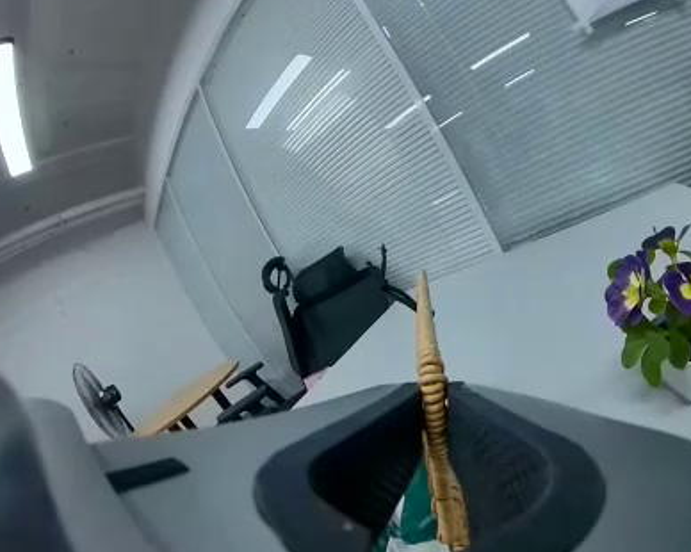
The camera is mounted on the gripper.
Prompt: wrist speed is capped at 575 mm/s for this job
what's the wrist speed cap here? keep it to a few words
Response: 575 mm/s

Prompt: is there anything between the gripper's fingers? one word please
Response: yes

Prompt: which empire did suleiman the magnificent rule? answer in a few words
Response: the ottoman empire

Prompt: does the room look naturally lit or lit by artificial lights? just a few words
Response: artificial ceiling lights

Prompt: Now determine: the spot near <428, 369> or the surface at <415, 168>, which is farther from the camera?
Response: The surface at <415, 168>, by depth.

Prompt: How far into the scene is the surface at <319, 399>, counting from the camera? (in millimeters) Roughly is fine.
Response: It's roughly 622 millimetres from the lens.

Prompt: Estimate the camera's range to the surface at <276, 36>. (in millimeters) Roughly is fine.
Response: Depth: 974 millimetres.

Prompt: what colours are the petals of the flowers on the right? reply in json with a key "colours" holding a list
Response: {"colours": ["purple", "yellow"]}

